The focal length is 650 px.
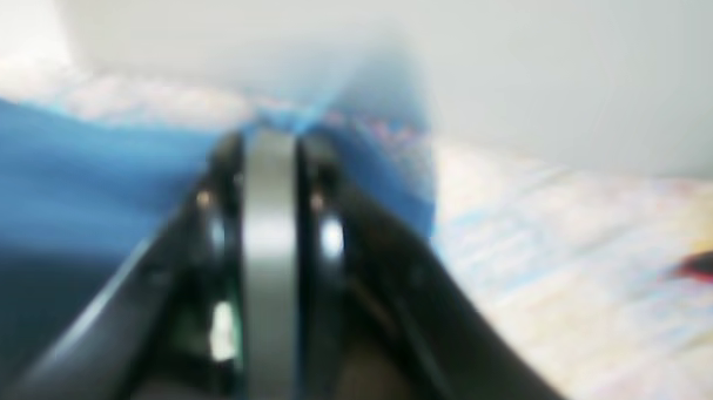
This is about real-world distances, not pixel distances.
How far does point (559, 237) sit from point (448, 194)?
103 mm

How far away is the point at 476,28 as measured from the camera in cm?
59.6

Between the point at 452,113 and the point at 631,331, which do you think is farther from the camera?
the point at 452,113

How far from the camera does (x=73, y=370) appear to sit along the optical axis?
0.06 meters

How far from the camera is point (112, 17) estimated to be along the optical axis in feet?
2.17

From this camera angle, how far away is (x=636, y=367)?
0.50 m

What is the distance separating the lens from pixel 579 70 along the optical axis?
604 millimetres

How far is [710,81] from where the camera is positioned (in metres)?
0.59

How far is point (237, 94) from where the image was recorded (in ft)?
2.28

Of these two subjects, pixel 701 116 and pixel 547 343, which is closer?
pixel 547 343

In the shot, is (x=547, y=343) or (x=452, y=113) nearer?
(x=547, y=343)

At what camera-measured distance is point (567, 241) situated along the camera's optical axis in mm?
583

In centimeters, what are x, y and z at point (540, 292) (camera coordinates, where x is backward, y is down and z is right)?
(-53.8, 7.5, 14.6)

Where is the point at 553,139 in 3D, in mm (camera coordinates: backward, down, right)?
(-655, -59, 189)

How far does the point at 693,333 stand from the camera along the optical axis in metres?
0.52

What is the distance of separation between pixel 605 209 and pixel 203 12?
0.43 metres

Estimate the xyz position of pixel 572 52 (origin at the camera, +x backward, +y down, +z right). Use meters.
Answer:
(-0.594, -0.130, 0.187)

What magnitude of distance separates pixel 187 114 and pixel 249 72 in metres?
0.08

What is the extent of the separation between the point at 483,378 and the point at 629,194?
615mm

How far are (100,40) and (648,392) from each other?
2.019ft

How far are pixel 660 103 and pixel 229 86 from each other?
1.369ft
